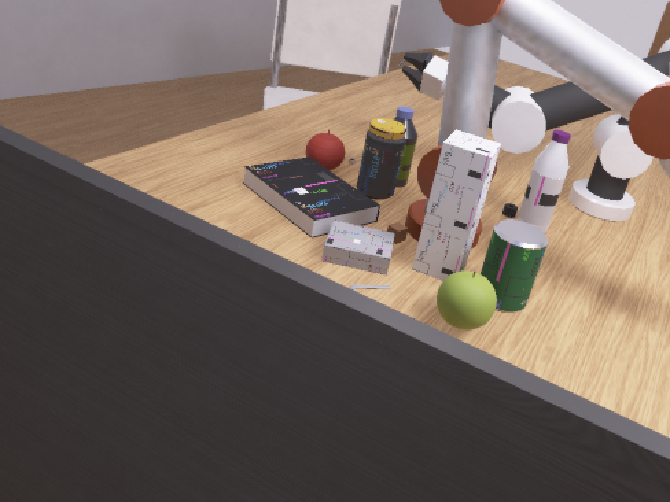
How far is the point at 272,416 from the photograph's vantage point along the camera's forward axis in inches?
21.84

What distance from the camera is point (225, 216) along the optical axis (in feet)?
3.286

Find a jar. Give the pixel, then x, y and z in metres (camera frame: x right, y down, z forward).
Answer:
[382, 158], at (0.078, -0.154, 1.086)

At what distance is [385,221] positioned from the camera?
106.6 centimetres

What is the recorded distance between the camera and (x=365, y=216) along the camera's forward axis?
104.0cm

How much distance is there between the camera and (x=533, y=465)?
436 mm

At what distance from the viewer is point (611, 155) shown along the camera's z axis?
115.7 cm

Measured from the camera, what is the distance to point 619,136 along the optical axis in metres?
1.137

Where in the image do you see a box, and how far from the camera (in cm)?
(455,205), 87.8 cm

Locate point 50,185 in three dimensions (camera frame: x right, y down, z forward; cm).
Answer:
(-24.2, -5.7, 59.5)

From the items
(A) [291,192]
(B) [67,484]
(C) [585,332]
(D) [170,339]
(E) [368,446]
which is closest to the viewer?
(E) [368,446]

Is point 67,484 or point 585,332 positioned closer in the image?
point 67,484

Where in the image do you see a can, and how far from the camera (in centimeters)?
(514, 262), 84.6 centimeters

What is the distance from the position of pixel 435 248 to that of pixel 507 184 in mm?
441

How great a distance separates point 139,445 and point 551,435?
16.40 inches

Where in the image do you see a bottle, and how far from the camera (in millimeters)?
(545, 183), 1070 millimeters

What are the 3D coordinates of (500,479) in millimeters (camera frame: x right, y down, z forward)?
(114, 158, 455)

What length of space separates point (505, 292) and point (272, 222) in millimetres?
362

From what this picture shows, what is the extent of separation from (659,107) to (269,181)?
0.582 m

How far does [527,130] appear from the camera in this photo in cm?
111.0
